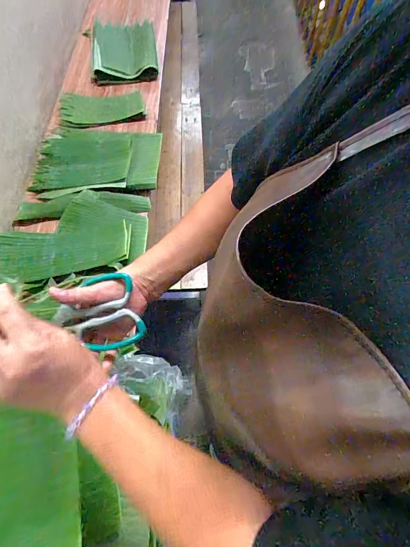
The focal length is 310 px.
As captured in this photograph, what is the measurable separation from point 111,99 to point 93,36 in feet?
0.93

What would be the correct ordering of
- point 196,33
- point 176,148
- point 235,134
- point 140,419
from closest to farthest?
point 140,419 < point 176,148 < point 196,33 < point 235,134

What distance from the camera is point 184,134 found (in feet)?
4.34

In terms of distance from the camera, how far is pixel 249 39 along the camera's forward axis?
2382 mm

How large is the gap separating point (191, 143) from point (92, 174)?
651 millimetres

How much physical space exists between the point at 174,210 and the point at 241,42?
1.96 meters

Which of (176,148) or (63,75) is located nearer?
(63,75)

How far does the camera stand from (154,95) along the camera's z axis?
94.1cm

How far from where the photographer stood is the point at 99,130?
0.88 m

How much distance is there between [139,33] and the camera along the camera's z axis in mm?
1127

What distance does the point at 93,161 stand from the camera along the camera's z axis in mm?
808

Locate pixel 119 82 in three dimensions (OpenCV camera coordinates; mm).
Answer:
(-261, -584, 956)

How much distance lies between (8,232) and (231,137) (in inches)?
69.04

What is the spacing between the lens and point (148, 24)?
1148 mm

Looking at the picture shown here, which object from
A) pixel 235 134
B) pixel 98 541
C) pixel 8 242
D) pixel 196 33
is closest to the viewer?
pixel 98 541

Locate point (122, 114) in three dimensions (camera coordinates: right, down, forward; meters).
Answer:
(-0.235, -0.454, 0.894)

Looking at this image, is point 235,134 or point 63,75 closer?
point 63,75

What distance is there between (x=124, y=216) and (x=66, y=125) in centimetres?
34.6

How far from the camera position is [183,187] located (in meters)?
1.19

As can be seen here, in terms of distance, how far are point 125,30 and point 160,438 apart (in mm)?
1287

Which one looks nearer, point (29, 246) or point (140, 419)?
point (140, 419)

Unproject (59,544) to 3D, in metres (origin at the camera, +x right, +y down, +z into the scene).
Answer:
(-0.166, 0.310, 0.358)

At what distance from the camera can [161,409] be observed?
48.1cm
